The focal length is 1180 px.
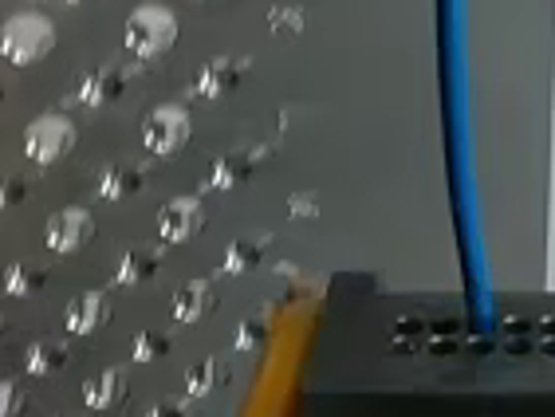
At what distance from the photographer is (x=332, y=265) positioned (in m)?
0.24

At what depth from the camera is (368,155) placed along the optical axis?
22.6 centimetres

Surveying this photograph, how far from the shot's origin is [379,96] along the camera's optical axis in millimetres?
219

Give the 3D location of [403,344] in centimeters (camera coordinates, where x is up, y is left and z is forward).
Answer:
(-1.4, -1.3, 11.9)

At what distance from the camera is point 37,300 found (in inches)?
9.50

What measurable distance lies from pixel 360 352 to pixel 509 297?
0.02m

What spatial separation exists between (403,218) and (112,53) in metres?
0.06

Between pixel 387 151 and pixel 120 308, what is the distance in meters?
0.06

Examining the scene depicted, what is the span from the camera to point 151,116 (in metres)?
0.22

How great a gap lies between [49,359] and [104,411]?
0.053ft

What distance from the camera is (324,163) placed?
0.23 meters

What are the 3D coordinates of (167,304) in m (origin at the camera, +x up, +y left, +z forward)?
(-0.019, 0.021, 0.243)

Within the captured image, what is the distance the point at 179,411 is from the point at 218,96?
0.249ft

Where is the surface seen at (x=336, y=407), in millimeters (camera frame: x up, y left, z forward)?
(-19, -6, 114)

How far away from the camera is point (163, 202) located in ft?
0.76

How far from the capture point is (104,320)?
0.24 meters

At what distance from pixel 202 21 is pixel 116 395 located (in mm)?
87

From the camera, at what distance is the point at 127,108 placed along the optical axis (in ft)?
0.72
